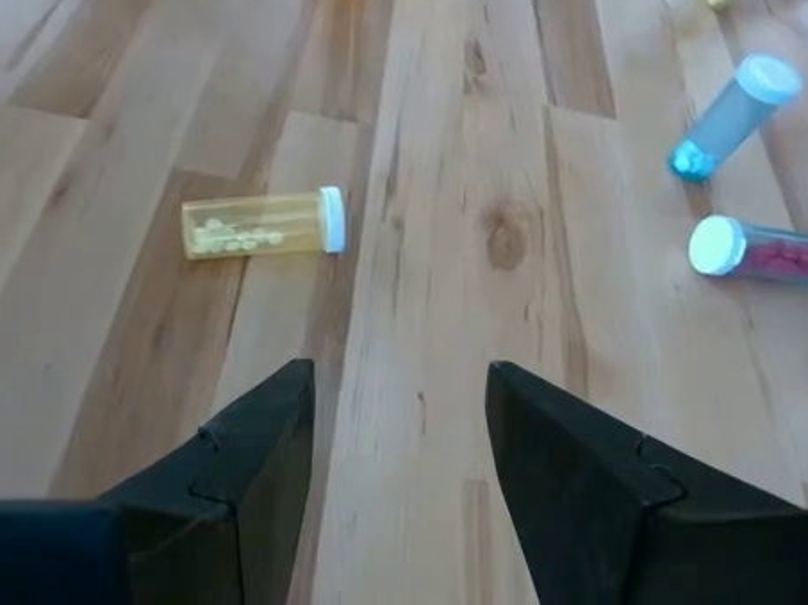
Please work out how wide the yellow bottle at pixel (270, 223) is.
The true width of the yellow bottle at pixel (270, 223) is 0.024 m.

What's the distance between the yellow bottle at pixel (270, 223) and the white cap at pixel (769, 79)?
The actual distance between the yellow bottle at pixel (270, 223) and the white cap at pixel (769, 79) is close to 0.233 m.

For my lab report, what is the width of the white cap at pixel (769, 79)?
The real width of the white cap at pixel (769, 79) is roughly 0.027 m.

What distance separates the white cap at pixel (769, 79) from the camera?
The white cap at pixel (769, 79) lies at roughly 0.257 m from the camera.

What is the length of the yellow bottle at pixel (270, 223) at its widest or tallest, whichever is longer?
Taking its longest dimension, the yellow bottle at pixel (270, 223) measures about 0.066 m.

